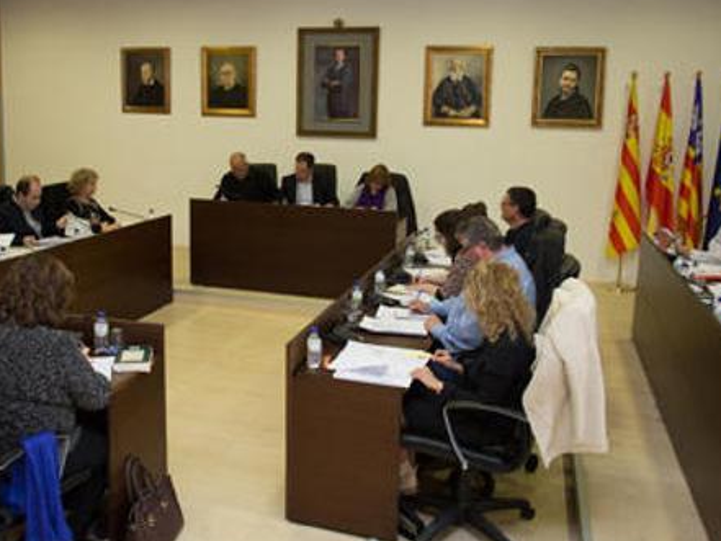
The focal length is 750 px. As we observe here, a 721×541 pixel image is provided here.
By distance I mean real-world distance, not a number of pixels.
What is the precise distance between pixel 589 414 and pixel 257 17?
21.2 feet

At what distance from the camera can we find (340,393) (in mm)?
3113

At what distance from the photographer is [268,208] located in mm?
6713

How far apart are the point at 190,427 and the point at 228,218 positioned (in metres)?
2.96

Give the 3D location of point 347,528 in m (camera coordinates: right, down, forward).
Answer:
(-0.06, 1.11, 3.29)

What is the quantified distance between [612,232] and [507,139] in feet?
4.56

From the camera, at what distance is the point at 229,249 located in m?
6.91

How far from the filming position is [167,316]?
643 cm

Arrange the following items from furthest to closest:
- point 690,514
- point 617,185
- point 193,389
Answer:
point 617,185, point 193,389, point 690,514

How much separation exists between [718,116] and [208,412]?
18.7 feet

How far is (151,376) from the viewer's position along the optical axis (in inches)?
125

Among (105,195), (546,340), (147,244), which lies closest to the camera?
(546,340)

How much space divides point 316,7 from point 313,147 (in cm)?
151

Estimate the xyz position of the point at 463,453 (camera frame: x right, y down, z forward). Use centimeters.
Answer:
(40, 72, 303)

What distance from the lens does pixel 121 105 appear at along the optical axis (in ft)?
28.7

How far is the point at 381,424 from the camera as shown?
3.10 m

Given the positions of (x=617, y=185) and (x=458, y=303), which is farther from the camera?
(x=617, y=185)

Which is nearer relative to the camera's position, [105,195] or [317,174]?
[317,174]

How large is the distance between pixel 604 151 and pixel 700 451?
4.60m

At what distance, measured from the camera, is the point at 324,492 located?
3.28 metres

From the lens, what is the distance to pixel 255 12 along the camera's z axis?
8.05 m

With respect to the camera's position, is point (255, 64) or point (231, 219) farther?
point (255, 64)

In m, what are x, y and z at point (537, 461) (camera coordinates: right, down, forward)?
(0.88, 0.96, 3.90)
